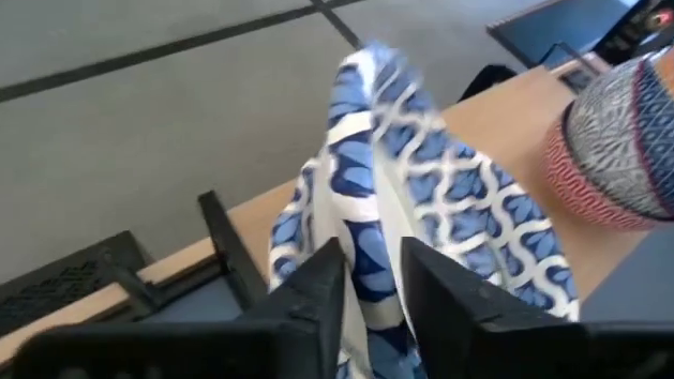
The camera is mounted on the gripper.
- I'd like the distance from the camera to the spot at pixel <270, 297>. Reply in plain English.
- The scene depth at the spot at pixel <270, 297> is 0.068 m.
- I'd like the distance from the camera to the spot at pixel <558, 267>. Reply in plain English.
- The scene depth at the spot at pixel <558, 267> is 0.210 m.
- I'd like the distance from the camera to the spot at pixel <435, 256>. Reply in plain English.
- The scene depth at the spot at pixel <435, 256> is 0.089 m.
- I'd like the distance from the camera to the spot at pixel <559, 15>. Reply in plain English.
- The scene depth at the spot at pixel <559, 15> is 2.326 m.
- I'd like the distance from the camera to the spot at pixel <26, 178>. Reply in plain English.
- The scene depth at the spot at pixel <26, 178> is 1.106 m.
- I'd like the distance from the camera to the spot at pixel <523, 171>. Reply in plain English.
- The scene depth at the spot at pixel <523, 171> is 0.310 m.
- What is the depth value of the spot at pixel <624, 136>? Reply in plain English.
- The range from the camera to the spot at pixel <624, 136> is 0.221 m.
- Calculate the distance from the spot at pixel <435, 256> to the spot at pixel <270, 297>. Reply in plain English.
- The spot at pixel <270, 297> lies at a distance from the spot at pixel <435, 256> of about 0.044 m.
